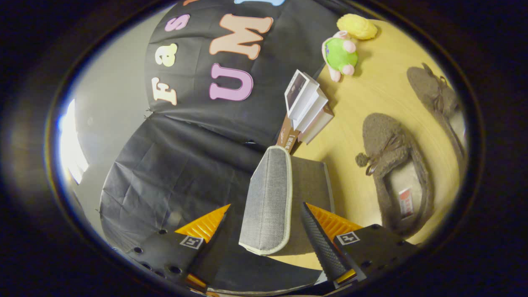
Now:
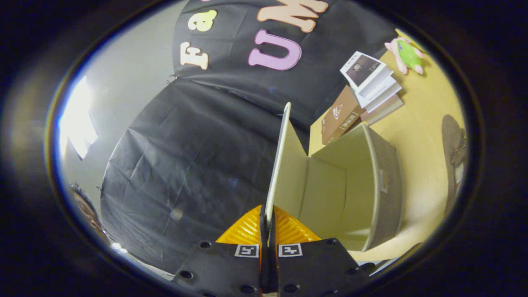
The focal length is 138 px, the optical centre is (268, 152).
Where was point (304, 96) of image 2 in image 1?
[264, 123]
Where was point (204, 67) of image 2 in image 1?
[174, 103]
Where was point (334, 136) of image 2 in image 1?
hidden
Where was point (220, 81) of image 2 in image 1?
[189, 116]
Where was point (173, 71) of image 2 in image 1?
[148, 106]
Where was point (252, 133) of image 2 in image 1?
[221, 162]
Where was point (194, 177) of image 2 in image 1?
[175, 204]
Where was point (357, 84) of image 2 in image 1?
[289, 107]
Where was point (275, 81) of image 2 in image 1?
[235, 112]
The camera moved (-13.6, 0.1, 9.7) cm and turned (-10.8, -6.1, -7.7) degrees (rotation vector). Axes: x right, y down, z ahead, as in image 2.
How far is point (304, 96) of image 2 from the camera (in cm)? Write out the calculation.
Same point in image 1: (264, 123)
Lens distortion: too large to triangulate
Depth by eye ≈ 86.7 cm
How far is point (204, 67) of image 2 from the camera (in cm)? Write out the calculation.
Same point in image 1: (174, 103)
Lens distortion: too large to triangulate
Depth by eye ≈ 81.2 cm
